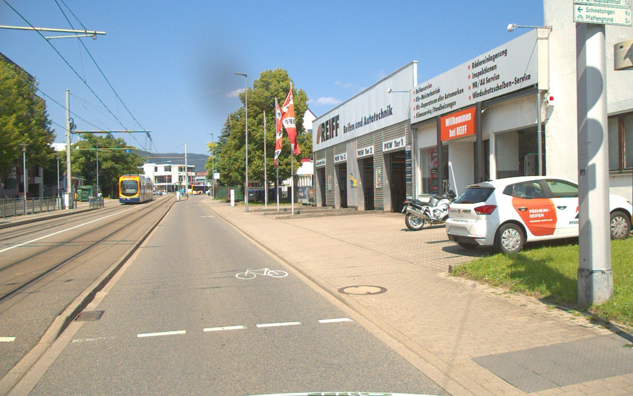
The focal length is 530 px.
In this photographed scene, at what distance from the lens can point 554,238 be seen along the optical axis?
10.2 m

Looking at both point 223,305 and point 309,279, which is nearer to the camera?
point 223,305

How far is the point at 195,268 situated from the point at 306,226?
10487 millimetres

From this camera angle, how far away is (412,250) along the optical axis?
12.2m

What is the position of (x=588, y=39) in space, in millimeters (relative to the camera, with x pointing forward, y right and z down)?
(6303, 3162, -1746)

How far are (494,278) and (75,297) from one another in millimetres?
6165

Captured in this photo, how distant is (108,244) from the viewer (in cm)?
1537

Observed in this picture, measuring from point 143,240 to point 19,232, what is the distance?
6946 millimetres

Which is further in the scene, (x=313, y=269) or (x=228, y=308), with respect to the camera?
(x=313, y=269)

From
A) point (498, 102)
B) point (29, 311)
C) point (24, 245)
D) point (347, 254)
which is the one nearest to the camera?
point (29, 311)

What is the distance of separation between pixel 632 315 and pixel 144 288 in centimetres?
705

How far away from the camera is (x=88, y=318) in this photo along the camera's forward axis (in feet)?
22.1

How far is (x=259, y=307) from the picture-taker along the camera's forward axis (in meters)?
7.23

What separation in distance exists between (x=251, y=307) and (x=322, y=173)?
1419 inches

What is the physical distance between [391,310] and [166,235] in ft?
47.1

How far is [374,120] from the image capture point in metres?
29.5

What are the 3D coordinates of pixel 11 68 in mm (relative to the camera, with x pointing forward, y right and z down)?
(39507, -23061, -8895)

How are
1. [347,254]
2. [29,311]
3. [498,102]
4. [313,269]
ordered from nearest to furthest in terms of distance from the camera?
[29,311] → [313,269] → [347,254] → [498,102]

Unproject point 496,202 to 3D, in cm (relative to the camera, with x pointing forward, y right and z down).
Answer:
(1038, 340, 14)

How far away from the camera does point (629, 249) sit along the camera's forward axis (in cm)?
847

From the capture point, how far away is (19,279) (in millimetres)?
9394

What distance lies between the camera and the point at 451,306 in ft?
22.2

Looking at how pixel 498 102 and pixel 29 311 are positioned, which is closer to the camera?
pixel 29 311
